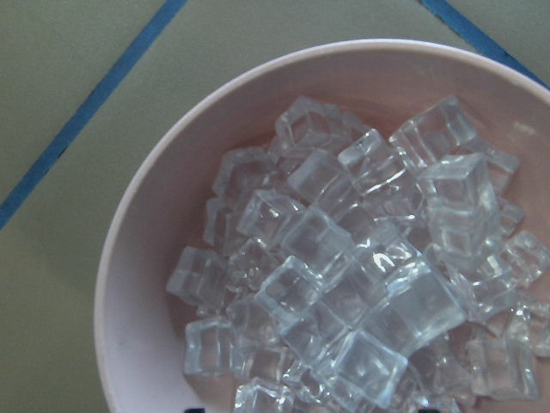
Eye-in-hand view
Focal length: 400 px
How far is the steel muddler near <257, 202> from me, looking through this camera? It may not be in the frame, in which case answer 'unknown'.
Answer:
unknown
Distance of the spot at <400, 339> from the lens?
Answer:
0.175 m
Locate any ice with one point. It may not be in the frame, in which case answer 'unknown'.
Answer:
<361, 284>
